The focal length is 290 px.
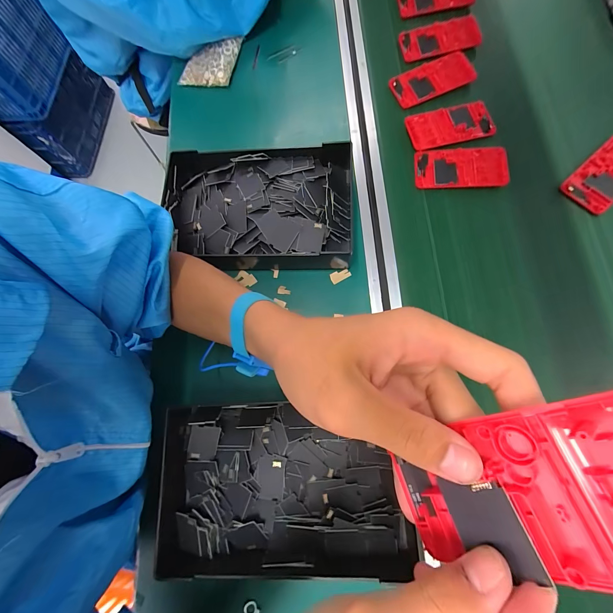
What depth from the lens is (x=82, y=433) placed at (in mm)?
260

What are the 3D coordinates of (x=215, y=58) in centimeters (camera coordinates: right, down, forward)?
(-16.1, -43.5, 51.4)

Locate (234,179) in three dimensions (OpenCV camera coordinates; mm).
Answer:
(-99, -176, 406)

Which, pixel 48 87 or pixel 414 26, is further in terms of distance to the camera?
pixel 48 87

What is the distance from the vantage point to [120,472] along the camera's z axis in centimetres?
28.6

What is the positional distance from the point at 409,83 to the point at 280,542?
64.4cm

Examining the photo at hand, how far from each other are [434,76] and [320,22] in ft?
0.858

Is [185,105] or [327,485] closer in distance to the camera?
[327,485]

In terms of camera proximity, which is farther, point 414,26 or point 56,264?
point 414,26

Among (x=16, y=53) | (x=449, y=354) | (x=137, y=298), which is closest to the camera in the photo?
(x=449, y=354)

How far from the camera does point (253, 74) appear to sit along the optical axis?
53.1cm

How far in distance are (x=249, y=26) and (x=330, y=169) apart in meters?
0.352

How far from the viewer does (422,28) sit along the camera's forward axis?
492 millimetres

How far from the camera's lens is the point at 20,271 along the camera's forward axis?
19.7 cm

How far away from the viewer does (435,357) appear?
0.140 meters

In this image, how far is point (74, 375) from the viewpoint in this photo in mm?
222

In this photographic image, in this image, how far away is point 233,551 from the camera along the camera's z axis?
1.034 feet

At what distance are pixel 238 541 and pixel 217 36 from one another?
75.4 cm

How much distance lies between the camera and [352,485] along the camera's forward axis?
31.7 centimetres

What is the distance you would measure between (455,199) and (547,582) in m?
0.412

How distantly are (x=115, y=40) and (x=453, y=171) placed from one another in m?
0.710

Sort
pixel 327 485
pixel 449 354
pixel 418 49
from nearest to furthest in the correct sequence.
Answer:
pixel 449 354
pixel 327 485
pixel 418 49

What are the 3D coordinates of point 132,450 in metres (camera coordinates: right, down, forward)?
(-0.176, 0.146, 0.297)
